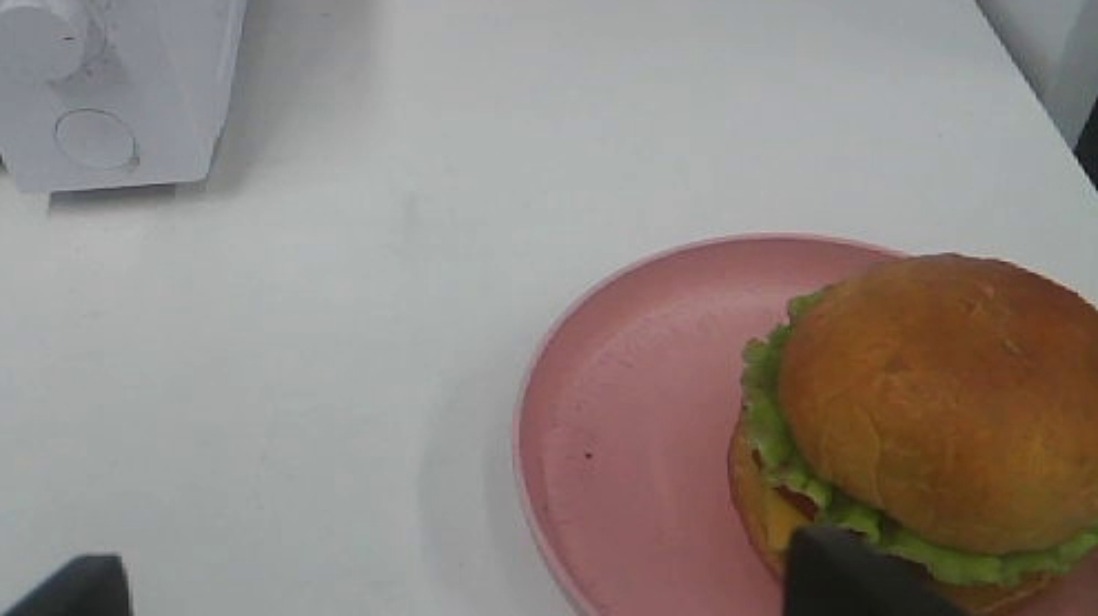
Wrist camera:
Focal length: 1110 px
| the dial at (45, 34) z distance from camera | 45 cm |
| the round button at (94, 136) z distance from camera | 51 cm |
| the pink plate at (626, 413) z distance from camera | 43 cm |
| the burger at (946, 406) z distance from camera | 31 cm |
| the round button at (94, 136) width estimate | 4 cm |
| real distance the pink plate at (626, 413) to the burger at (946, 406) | 14 cm |
